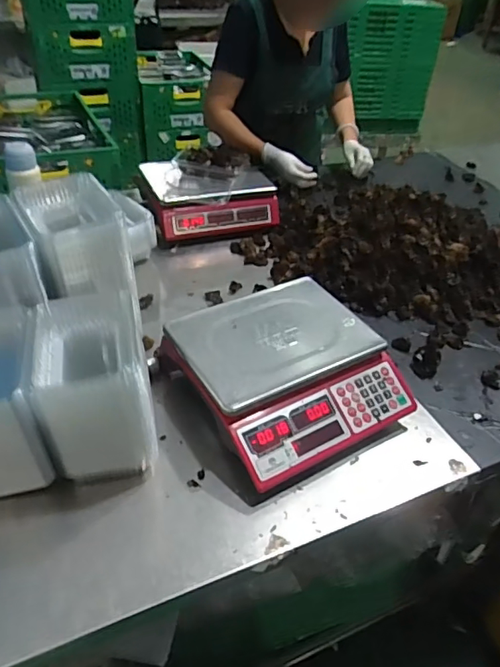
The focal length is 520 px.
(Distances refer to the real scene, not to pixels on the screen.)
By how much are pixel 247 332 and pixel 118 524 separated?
33.5 cm

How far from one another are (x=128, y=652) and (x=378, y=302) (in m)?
0.774

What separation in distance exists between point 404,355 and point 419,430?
167 millimetres

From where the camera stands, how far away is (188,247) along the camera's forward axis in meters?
1.216

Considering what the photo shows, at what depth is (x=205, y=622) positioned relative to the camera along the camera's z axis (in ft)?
3.347

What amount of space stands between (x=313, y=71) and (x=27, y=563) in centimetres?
132.2

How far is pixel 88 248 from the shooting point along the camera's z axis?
803 mm

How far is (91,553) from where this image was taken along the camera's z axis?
64.9 cm

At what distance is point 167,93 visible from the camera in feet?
7.050

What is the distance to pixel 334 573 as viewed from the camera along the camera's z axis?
107.2 centimetres

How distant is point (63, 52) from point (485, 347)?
1842 millimetres

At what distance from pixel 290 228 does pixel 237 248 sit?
0.480 ft

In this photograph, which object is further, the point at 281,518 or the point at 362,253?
the point at 362,253

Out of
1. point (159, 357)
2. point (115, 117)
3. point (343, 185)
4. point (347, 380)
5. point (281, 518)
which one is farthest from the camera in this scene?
point (115, 117)

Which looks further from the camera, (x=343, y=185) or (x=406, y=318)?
(x=343, y=185)

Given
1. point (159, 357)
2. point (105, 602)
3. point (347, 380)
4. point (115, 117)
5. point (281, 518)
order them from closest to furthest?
point (105, 602), point (281, 518), point (347, 380), point (159, 357), point (115, 117)

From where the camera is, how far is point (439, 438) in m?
0.804

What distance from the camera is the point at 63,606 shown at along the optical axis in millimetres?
594

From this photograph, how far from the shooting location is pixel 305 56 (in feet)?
4.507

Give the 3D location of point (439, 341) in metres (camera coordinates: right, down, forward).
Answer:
(0.358, 0.014, 0.986)

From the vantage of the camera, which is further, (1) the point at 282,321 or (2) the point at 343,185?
(2) the point at 343,185

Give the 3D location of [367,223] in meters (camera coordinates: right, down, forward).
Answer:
(0.262, -0.246, 1.166)

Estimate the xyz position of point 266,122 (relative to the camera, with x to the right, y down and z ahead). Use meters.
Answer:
(0.045, -0.581, 1.432)
